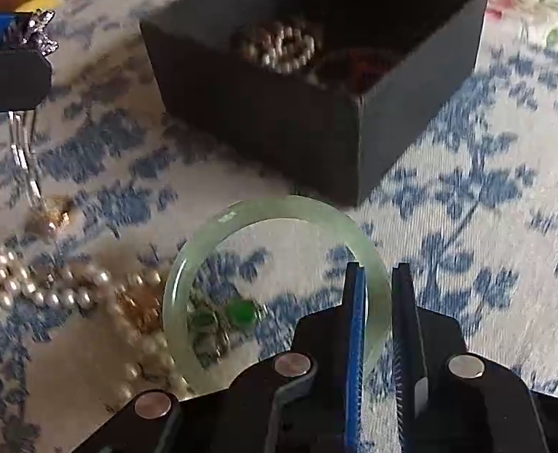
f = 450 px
camera to the point at [38, 343] distance pls
Roughly is fine. Answer in a sentence. The picture puts the point at [38, 343] at a depth of 6 in.
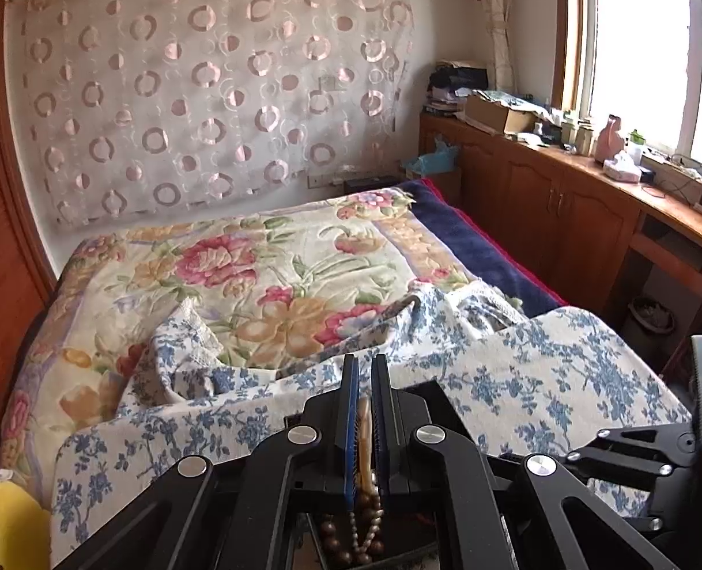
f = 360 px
camera to the point at [611, 244] distance pls
Roughly is fine. Answer in a sentence. The picture puts the point at [611, 244] at a depth of 43 in.
